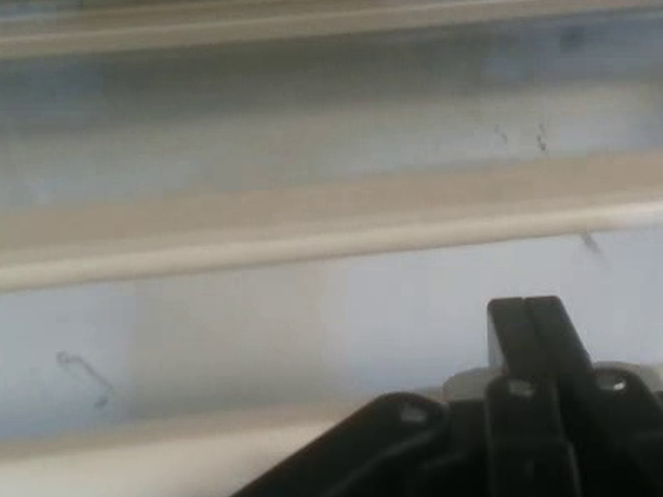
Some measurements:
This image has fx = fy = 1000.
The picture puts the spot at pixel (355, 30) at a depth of 0.45 m.
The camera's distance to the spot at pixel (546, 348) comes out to 0.15 m.
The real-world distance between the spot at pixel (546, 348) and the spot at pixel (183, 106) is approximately 0.32 m.
